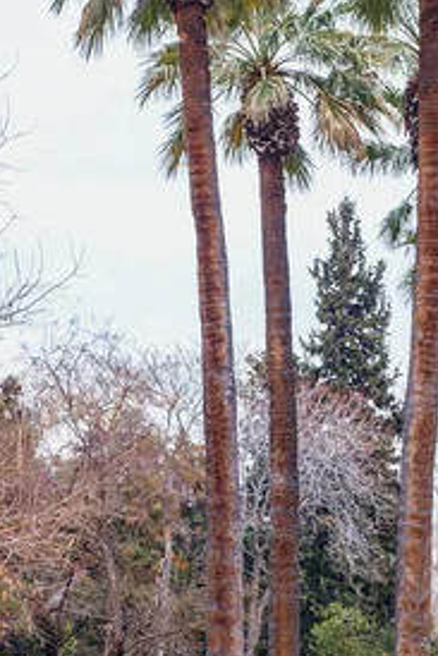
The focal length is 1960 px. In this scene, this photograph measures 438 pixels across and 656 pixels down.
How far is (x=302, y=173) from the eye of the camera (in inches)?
1339

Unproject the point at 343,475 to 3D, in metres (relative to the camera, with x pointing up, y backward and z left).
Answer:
(-3.85, -51.22, -3.26)

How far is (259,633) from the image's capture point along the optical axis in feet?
172

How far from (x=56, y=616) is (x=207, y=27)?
17.7 metres

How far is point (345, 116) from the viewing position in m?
31.3

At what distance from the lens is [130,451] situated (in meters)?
44.9

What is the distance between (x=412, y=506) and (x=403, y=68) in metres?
9.58

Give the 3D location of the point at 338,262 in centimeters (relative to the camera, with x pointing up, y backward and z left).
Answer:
(213, -6397, -388)

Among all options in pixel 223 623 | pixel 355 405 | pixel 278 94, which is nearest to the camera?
pixel 223 623

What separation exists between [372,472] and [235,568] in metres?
28.7

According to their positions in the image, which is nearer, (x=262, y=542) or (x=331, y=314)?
(x=262, y=542)

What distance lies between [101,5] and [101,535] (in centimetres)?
2001

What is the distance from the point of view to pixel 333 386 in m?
59.0

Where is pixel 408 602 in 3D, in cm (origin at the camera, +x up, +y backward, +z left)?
(-353, -2519, -244)

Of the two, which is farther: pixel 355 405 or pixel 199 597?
pixel 355 405

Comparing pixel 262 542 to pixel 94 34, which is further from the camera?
pixel 262 542

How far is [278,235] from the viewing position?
31371 mm

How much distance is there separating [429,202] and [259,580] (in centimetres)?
2644

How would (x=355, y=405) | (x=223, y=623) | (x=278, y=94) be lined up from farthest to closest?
(x=355, y=405) → (x=278, y=94) → (x=223, y=623)

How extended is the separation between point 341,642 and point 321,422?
22.2ft

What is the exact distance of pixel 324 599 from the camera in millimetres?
53344

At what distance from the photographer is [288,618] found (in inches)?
1191

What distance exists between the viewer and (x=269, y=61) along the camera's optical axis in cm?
3156
